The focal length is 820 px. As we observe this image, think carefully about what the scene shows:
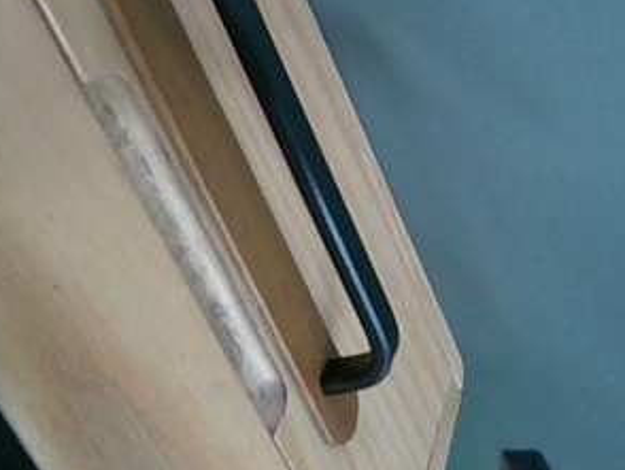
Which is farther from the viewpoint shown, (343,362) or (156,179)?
(343,362)

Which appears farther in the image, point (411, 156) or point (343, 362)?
point (411, 156)

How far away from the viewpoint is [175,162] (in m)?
0.241

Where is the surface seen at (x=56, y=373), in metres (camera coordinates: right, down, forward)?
(-0.058, 0.031, 0.186)

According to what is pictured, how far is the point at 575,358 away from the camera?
40.7cm

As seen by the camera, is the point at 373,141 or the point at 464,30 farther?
the point at 373,141

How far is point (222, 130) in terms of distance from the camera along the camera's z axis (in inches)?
10.37

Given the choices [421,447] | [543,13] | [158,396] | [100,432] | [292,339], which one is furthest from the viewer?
[421,447]

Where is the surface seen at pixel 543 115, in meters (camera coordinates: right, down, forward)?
(0.099, -0.051, 0.349)

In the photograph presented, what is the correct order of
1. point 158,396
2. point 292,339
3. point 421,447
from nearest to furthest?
point 158,396 → point 292,339 → point 421,447

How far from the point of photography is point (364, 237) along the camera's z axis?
1.176ft

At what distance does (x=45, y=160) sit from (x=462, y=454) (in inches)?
13.26

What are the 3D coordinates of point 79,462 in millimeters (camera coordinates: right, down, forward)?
(-52, 51, 186)

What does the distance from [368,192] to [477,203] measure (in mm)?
52

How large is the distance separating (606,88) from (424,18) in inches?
3.18

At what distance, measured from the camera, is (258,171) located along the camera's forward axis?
0.908ft

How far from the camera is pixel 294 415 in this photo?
272 mm

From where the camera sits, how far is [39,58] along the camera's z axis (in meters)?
0.201

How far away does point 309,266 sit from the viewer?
0.293 m

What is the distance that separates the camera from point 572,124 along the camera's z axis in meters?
0.347

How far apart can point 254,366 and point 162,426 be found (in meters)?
0.048

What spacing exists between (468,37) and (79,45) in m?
0.184

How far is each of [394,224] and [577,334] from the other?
0.104 meters
